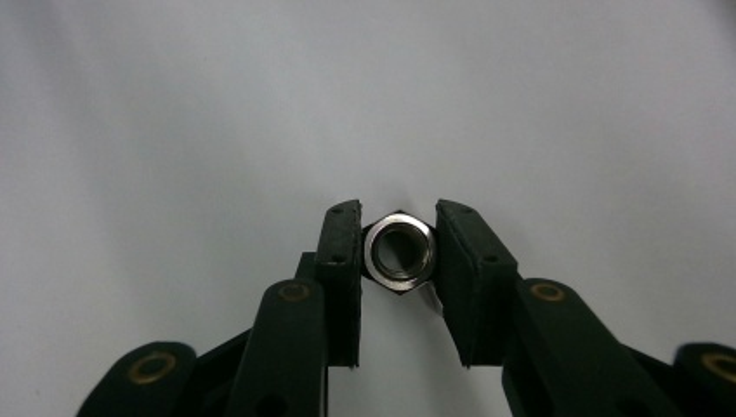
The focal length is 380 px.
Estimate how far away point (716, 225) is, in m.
0.13
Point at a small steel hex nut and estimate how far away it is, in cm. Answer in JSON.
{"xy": [400, 245], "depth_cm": 10.5}
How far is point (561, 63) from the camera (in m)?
0.14
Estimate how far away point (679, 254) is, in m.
0.13
